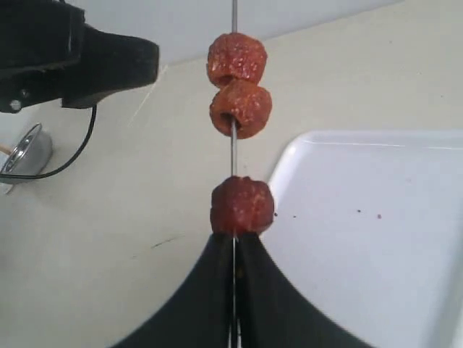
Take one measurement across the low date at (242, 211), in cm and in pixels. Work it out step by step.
Actual size: about 1.8 cm
Edges: (242, 177), (242, 233)
Size in pixels = 233 - 177 = 56 px
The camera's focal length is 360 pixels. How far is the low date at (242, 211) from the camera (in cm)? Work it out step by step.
Depth = focal length * actual size / size in pixels = 360 * 1.8 / 56 = 11.6 cm
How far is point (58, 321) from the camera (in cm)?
53.5
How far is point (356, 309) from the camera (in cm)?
25.0
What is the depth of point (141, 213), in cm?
54.3
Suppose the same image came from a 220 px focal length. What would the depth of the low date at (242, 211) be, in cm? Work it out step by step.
Depth = focal length * actual size / size in pixels = 220 * 1.8 / 56 = 7.1 cm
